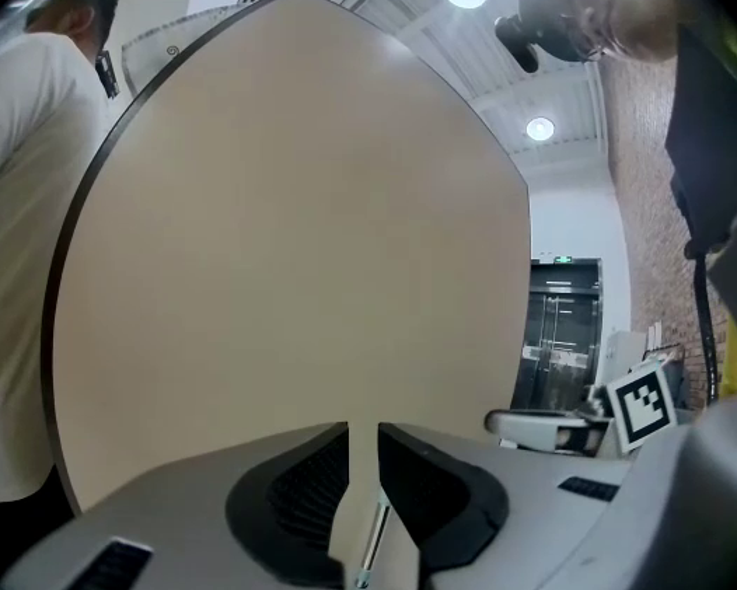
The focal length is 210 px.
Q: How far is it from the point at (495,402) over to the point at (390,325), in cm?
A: 42.9 cm.
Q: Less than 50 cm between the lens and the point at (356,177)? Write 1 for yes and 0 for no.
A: 1
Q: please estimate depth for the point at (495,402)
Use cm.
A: 46.2 cm.
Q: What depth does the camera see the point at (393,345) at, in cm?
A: 27.6 cm.
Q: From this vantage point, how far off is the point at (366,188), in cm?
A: 25.5 cm.
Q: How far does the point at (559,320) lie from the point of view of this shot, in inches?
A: 94.9 in.
